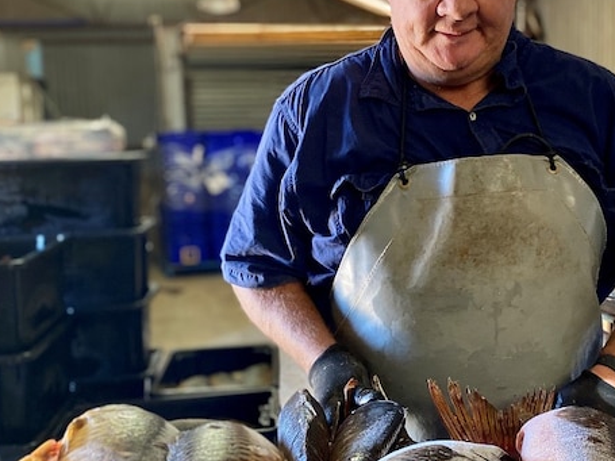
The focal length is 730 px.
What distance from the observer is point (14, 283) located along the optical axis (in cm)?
227

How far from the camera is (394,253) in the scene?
1.47m

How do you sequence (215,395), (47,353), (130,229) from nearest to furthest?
1. (215,395)
2. (47,353)
3. (130,229)

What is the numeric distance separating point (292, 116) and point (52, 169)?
5.61ft

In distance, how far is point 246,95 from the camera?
10817 mm

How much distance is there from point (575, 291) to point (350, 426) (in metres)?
0.66

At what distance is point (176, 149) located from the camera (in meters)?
8.97

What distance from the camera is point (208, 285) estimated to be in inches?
350

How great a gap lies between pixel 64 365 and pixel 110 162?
2.63 ft

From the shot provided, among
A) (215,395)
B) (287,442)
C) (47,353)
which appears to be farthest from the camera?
(47,353)

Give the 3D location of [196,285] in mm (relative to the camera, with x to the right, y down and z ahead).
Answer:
(-1329, 667, 8938)

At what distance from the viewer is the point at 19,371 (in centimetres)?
228

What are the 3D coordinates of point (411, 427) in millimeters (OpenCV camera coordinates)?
(226, 427, 1582)

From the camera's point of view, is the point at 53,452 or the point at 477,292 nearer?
the point at 53,452

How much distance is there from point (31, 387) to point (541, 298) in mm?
1659

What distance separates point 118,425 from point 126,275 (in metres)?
1.96

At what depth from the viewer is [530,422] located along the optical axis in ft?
3.27

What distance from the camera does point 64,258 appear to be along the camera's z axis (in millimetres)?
2971

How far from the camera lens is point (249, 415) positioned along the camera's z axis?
2.23m

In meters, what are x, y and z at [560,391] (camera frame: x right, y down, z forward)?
(0.47, 0.30, 1.34)

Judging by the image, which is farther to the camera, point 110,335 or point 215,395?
point 110,335

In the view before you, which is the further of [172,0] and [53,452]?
[172,0]

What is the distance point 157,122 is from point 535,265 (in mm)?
11205
